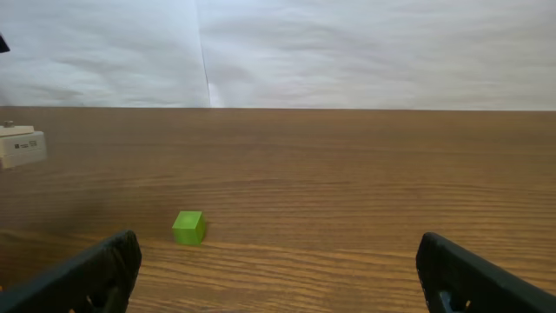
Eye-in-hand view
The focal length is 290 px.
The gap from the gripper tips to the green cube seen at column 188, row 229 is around 23.4 centimeters.
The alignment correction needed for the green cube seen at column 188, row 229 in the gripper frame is 9.9 centimeters left and 13.9 centimeters down.
